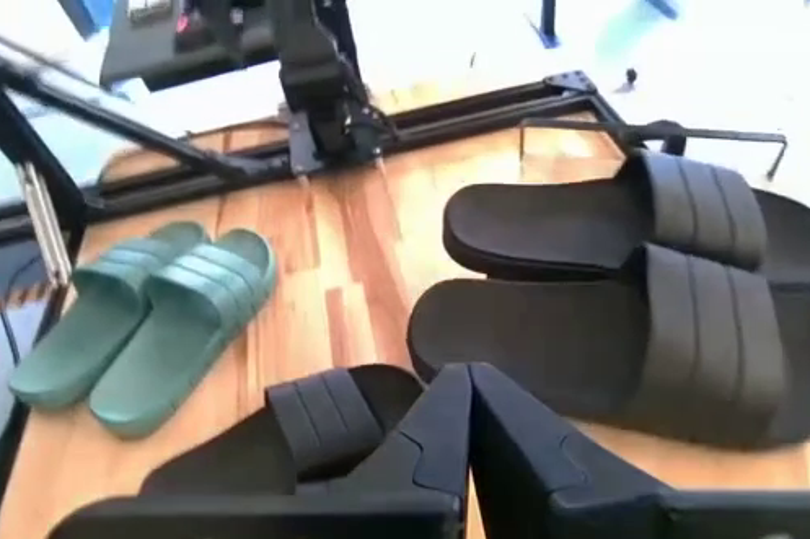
(1) how much further forward from the jaw tips to the black slide at pixel (530, 233)
Report lengths in centimetres. Format: JSON
Solution: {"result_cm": 26.2}
(2) Side of the black slide at pixel (530, 233) with respect to the end effector: left or right? Format: JSON
Solution: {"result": "right"}
